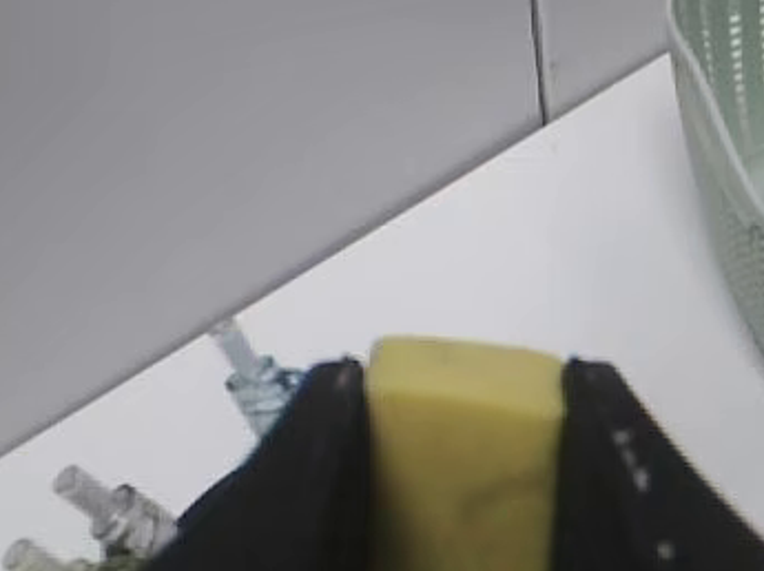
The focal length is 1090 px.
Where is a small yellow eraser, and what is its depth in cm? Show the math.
Position in the image: (463, 412)
Edge pixels: (373, 502), (552, 512)
Apparent span = sqrt((552 - 373)^2 + (512 - 502)^2) = 179 px
Real span: about 1.7 cm
Distance from the camera = focal length * real span / apparent span = 1090 * 1.7 / 179 = 10.4 cm
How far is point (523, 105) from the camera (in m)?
0.430
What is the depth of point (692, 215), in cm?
38.5
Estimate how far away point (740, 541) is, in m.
0.083
